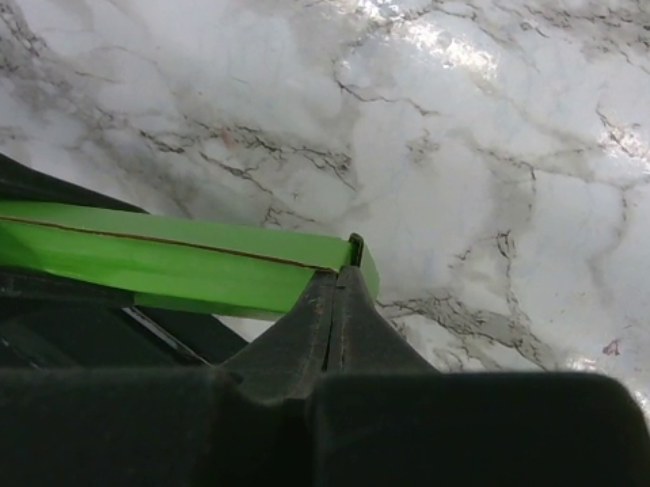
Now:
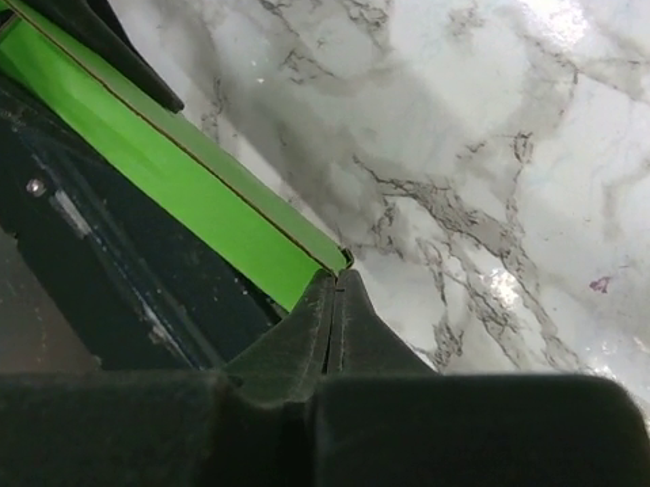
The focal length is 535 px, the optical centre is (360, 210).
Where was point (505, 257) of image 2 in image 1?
[519, 345]
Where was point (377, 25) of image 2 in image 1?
[344, 168]
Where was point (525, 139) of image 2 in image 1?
[505, 236]
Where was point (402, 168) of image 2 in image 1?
[401, 290]
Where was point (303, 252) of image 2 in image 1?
moved
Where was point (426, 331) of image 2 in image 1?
hidden
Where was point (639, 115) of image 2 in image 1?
[597, 194]
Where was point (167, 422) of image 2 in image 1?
on the gripper
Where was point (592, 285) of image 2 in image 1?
[604, 351]
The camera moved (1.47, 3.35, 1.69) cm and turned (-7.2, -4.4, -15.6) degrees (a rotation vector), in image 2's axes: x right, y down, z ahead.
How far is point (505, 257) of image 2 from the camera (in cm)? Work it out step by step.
In image 1: (519, 345)
Lens distortion: small
With the camera's turn undone = (519, 345) rotated by (7.2, 4.4, 15.6) degrees = (526, 321)
Parallax in y = 321 - 257 = 64 px
Pixels from centre = 321 - 210 = 111 px
Depth = (focal length * move down - pixels from centre * move ahead) / parallax = (535 * 3.35 - 111 * 1.69) / 64 = (1792.25 - 187.59) / 64 = 1604.66 / 64 = 25.1 cm
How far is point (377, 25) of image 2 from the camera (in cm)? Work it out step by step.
In image 1: (344, 168)
Lens distortion: small
With the camera's turn undone = (344, 168) rotated by (7.2, 4.4, 15.6) degrees = (406, 103)
Parallax in y = 103 - 25 = 78 px
Pixels from centre = 103 - 210 = -107 px
Depth = (focal length * move down - pixels from centre * move ahead) / parallax = (535 * 3.35 - (-107) * 1.69) / 78 = (1792.25 - (-180.83)) / 78 = 1973.08 / 78 = 25.3 cm
